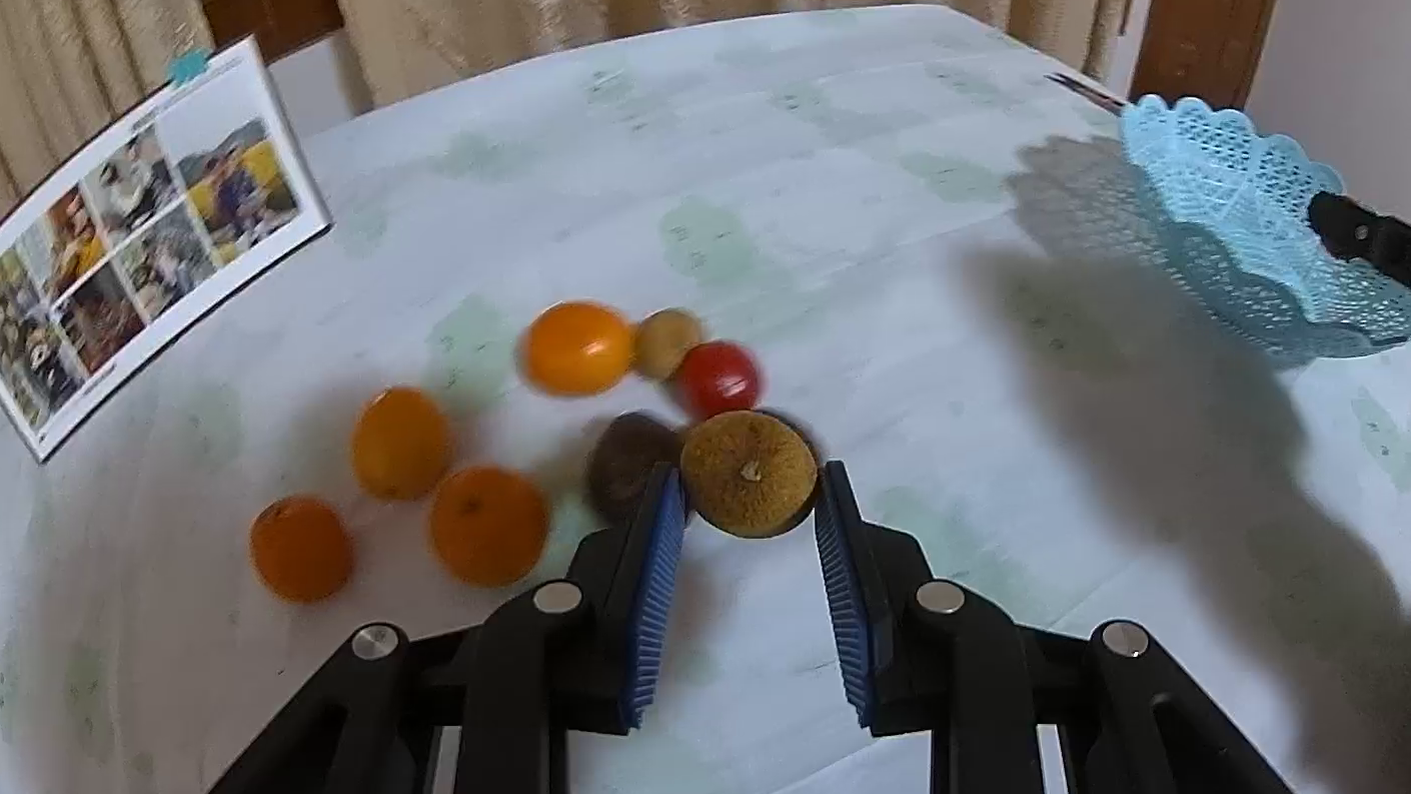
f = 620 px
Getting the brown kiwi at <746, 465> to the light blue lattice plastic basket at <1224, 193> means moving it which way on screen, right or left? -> right
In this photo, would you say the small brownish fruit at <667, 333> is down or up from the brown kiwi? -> up
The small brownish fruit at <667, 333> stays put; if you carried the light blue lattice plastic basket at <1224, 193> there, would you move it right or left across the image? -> left
